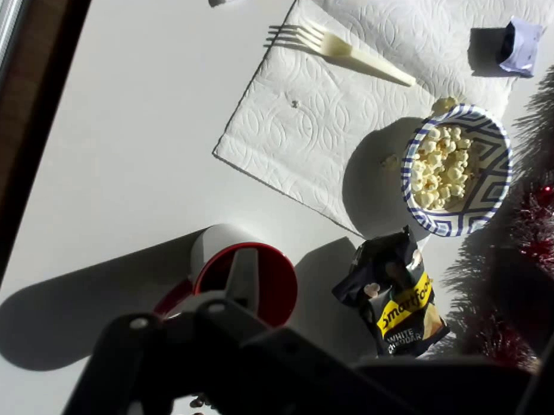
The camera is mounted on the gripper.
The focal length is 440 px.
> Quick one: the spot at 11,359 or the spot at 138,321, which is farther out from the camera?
spot at 11,359
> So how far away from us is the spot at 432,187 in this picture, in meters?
0.502
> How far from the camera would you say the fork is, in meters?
0.458
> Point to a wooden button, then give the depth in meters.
not in the image
